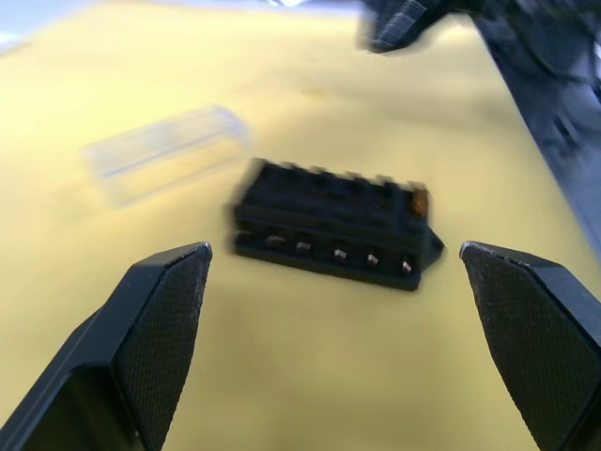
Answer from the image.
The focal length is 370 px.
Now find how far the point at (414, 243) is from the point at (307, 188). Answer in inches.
I'd say 2.2 inches.
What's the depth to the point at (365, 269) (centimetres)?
I'd estimate 16.4 centimetres.
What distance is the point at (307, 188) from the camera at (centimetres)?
Roughly 18.0 centimetres from the viewpoint.
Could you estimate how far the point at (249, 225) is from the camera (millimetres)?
175 millimetres or so.
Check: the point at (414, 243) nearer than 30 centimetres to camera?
Yes.
